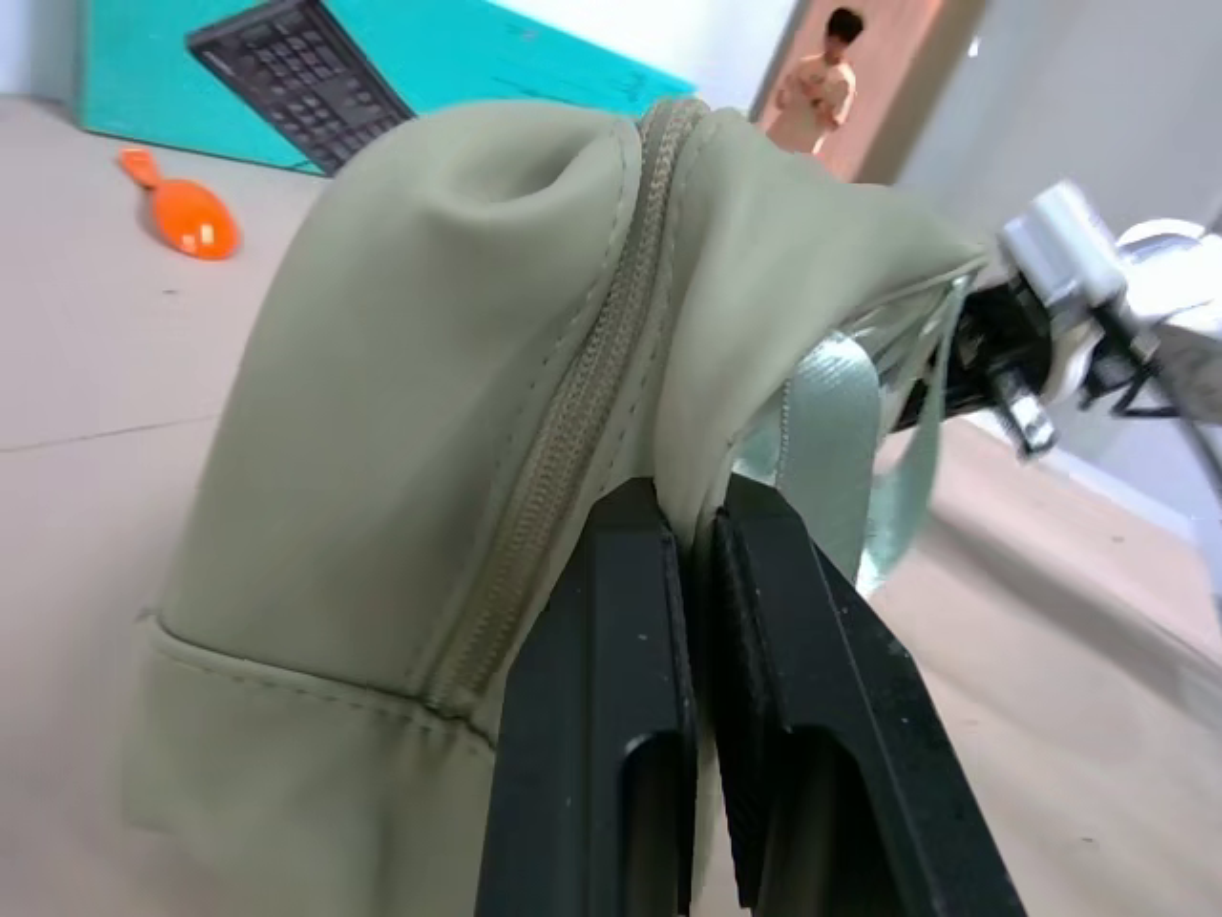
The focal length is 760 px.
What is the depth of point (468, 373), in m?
0.10
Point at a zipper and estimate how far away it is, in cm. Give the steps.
Position in the image: (575, 421)
Edges: (464, 705), (688, 99)
Size in the image = sqrt((688 - 464)^2 + (705 - 99)^2) = 646 px
Actual size ≈ 9.1 cm
Distance from the camera = focal length * actual size / size in the image = 760 * 9.1 / 646 = 10.7 cm
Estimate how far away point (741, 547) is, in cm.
7.3
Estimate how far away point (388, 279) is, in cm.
10.0
